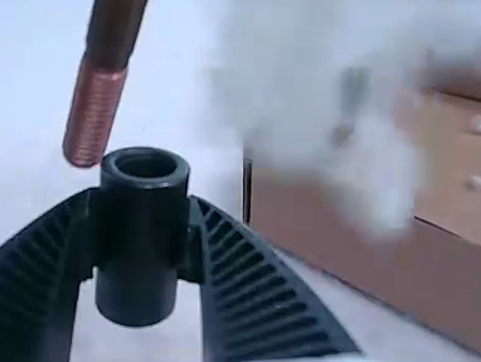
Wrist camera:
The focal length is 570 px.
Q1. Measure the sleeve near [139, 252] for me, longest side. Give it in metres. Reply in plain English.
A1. The longest visible dimension of the sleeve near [139, 252] is 0.041 m.

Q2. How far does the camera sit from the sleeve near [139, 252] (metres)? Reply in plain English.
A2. Along the camera's viewing axis, the sleeve near [139, 252] is 0.123 m out.

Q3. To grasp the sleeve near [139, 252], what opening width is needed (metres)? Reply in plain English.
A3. A grasp on the sleeve near [139, 252] requires a jaw opening of about 0.020 m.

